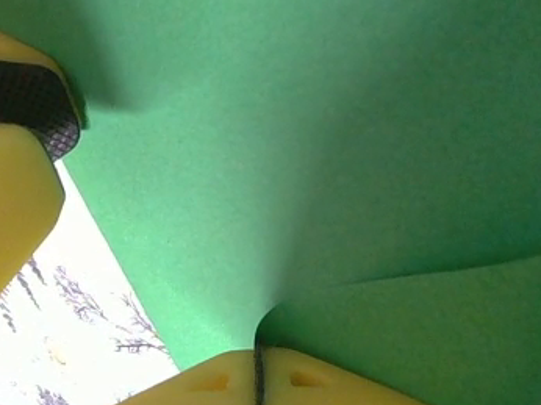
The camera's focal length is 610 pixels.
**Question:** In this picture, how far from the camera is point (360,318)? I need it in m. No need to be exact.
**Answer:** 0.08m

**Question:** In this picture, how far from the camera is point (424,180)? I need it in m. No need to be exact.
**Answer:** 0.06m

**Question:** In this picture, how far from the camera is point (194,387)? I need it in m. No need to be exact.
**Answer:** 0.08m

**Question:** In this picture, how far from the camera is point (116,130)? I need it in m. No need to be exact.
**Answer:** 0.10m

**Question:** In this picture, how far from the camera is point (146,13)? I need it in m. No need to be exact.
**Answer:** 0.08m

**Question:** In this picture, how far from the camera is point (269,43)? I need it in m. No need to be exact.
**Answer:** 0.07m

